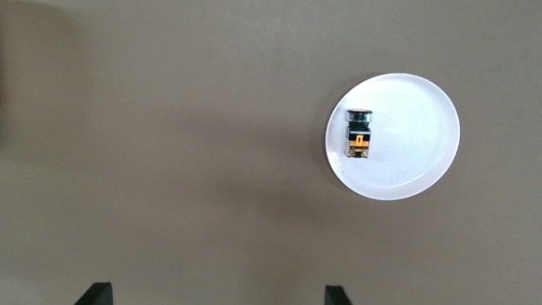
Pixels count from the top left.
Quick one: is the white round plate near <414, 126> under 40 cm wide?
Yes.
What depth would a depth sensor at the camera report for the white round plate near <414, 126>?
51 cm.
